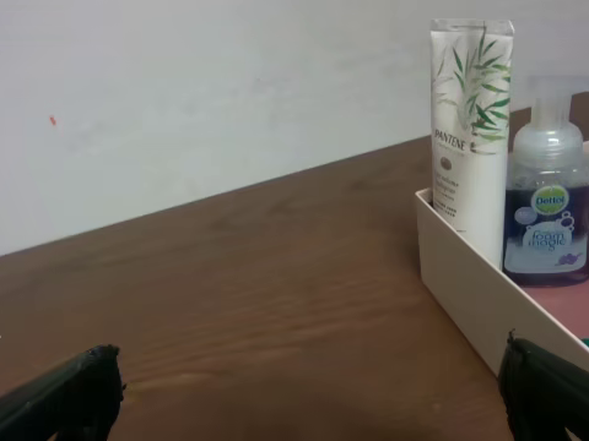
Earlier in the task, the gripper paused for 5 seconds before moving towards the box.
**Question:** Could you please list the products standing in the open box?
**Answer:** A Pantene tube and a Dettol foam bottle

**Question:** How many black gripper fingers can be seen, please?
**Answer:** Two

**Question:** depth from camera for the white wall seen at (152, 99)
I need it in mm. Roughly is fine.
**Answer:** 535

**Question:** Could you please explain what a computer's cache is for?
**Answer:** A cache keeps frequently used data close at hand so that it can be accessed more quickly.

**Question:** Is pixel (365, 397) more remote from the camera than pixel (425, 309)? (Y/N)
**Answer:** N.

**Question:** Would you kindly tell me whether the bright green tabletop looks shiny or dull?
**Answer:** The tabletop is brown, not green

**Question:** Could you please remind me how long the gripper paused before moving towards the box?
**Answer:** The gripper paused for 5 seconds.

